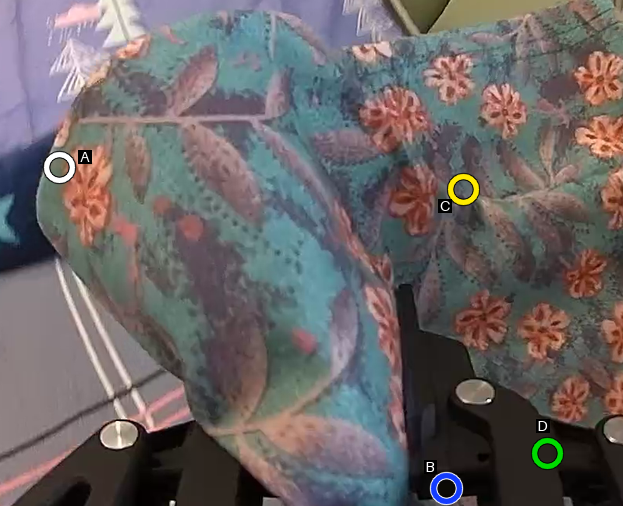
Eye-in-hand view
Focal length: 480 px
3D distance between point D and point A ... 9.5 centimeters.
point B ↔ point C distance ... 10.0 centimeters.
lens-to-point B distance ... 6.9 centimeters.
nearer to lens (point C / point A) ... Point A.
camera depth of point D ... 6.2 centimeters.
